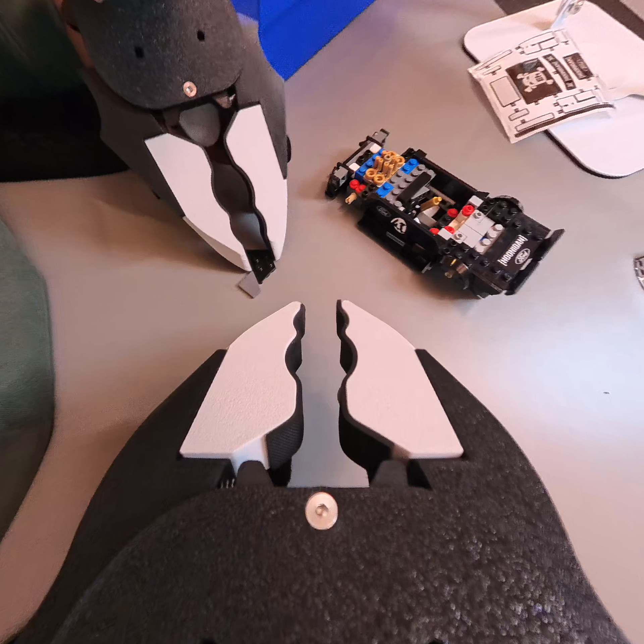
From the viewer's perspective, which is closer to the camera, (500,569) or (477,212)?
(500,569)

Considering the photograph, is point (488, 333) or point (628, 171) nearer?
point (488, 333)

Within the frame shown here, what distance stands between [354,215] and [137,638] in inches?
9.26

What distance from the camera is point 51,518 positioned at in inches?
6.25

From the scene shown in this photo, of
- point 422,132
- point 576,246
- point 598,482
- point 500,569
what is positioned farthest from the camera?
point 422,132

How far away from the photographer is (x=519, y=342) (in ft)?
0.62

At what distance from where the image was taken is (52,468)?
167 mm

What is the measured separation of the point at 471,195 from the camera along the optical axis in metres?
0.20

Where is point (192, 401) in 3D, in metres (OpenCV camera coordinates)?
(-0.036, 0.022, 0.075)

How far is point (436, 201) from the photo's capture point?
0.20 metres

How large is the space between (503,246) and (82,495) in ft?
1.02

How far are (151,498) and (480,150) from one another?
0.32 m

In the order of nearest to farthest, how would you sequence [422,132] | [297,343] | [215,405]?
[215,405] → [297,343] → [422,132]

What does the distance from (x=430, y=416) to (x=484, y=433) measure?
1.3 cm

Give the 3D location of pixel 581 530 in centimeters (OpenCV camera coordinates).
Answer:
(14.8, 11.9, 15.4)

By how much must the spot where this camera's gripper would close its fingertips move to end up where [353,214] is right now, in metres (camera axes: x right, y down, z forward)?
(0.026, -0.081, 0.080)

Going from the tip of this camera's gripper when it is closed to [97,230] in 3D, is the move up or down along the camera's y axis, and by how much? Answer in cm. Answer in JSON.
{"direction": "up", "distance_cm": 6.7}

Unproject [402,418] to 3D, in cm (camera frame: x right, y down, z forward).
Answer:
(2.1, 2.5, 7.1)

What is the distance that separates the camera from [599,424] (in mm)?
172

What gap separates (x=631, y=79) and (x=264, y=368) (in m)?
0.44

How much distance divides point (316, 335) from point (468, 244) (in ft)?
0.40

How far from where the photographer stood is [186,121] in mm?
162

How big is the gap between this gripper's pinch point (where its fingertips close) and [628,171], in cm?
30.2

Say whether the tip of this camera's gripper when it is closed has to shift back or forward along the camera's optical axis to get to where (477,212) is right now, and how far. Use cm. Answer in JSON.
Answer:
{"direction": "forward", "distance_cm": 4.8}

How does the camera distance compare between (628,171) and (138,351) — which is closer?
(138,351)

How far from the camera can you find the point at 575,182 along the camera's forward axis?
0.761 feet

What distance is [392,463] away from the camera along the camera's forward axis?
0.198 ft
